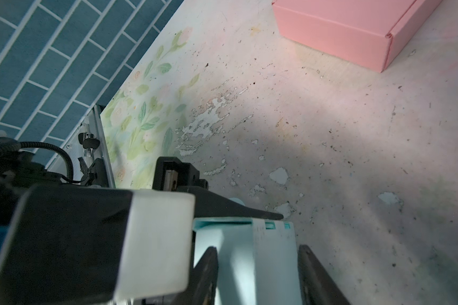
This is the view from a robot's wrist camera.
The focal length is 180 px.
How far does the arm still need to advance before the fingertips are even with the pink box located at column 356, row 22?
Roughly 0.140 m ahead of the tips.

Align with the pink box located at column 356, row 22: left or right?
Pretty sure it's right.

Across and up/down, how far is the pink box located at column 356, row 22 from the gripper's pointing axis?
It's 0.097 m right and 0.113 m up.

